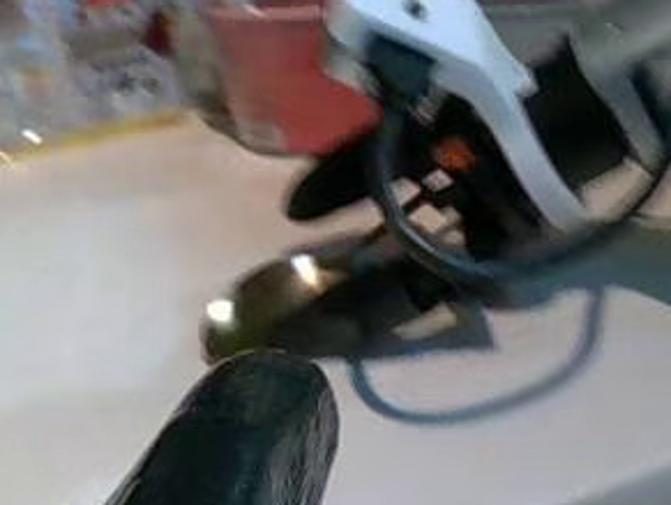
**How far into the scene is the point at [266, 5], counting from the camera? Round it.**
58 cm

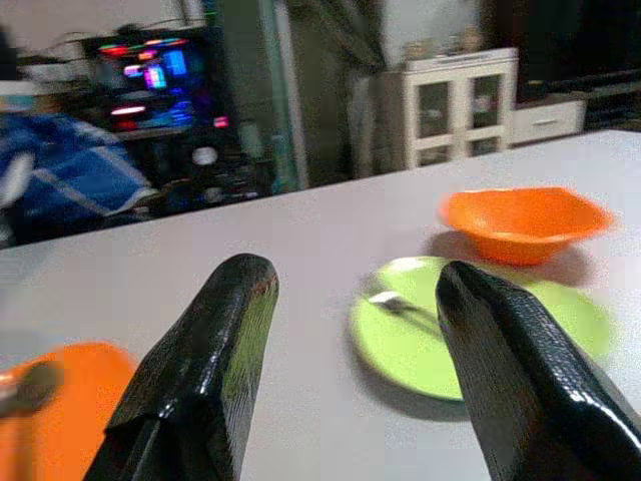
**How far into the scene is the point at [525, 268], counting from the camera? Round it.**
46 cm

